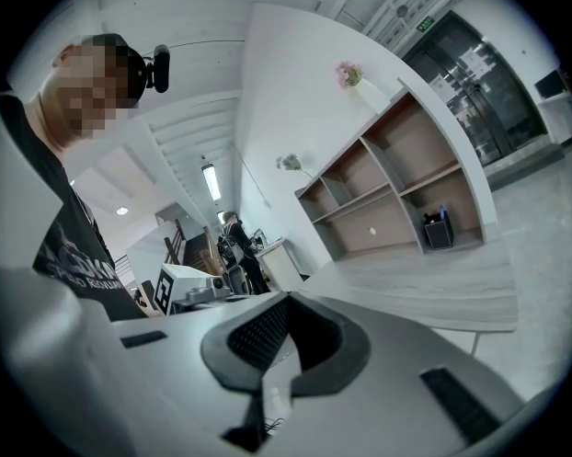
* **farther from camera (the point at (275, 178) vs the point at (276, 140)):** the point at (275, 178)
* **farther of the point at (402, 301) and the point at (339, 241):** the point at (339, 241)
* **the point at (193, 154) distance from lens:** 173.8cm
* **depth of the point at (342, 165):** 63.6cm
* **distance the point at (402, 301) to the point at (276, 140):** 130.9cm
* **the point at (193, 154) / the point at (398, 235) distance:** 257.2cm
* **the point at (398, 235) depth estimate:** 56.9cm
